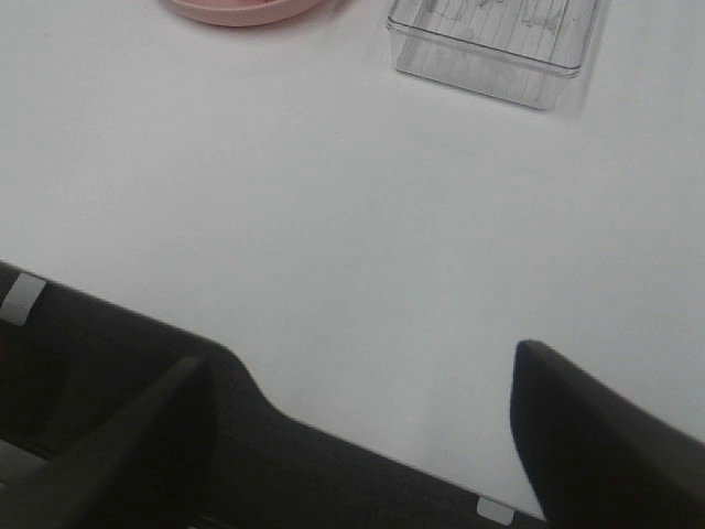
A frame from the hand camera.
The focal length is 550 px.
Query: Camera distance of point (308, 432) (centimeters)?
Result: 31.1 cm from the camera.
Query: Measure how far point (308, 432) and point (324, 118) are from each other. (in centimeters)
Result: Roughly 21.5 cm in a straight line.
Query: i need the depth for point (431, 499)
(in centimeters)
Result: It's 29.6 cm away.
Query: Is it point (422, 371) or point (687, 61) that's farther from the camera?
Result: point (687, 61)
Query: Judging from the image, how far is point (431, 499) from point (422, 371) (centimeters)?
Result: The distance is about 6.7 cm.
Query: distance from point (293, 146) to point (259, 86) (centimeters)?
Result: Around 5.9 cm.
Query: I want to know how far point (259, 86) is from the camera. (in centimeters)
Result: Around 41.0 cm.
